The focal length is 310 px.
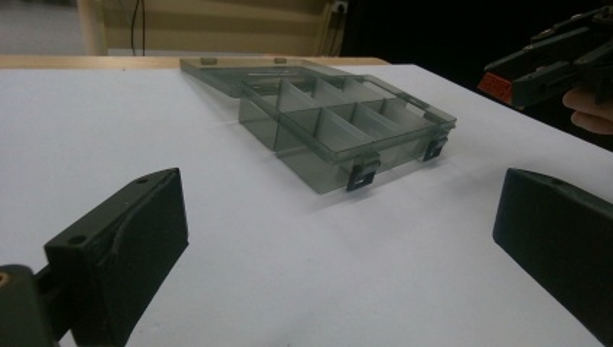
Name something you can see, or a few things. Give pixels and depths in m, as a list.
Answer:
- box (333, 123): 0.277 m
- block (496, 86): 0.266 m

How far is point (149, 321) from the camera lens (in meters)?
0.141

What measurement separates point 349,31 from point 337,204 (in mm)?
1621

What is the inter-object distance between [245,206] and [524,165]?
1.179ft

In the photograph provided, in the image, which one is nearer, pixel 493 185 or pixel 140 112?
pixel 140 112

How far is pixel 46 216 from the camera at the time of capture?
174 mm

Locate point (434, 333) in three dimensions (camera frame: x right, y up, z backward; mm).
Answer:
(70, -87, -170)

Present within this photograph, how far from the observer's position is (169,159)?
9.42 inches

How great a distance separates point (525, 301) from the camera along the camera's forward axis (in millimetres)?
204

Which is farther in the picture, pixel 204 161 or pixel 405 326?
pixel 204 161

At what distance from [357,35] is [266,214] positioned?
1.599 m

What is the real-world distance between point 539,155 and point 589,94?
16.0cm

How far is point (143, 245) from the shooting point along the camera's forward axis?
0.232 feet

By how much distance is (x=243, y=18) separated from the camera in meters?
1.596

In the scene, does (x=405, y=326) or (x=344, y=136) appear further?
(x=344, y=136)

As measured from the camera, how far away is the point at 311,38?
1.914 meters

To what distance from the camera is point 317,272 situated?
18.6cm

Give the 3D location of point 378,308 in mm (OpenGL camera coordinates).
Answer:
(40, -75, -174)
